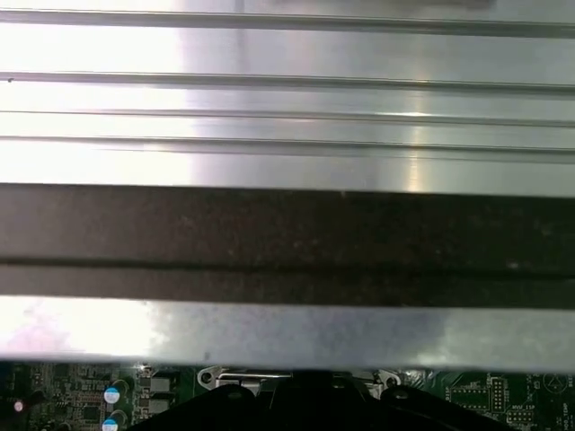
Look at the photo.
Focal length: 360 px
Of the spot at (x=142, y=392) and the spot at (x=374, y=90), nearest the camera position is the spot at (x=142, y=392).
Between the spot at (x=199, y=162) and the spot at (x=110, y=199), the one more in the foreground is the spot at (x=110, y=199).
In the real scene, the spot at (x=142, y=392) and the spot at (x=482, y=33) are separated by 11.2 inches, point to point.
Seen from the camera, the spot at (x=444, y=393) lies at a depth of 7.1 inches.
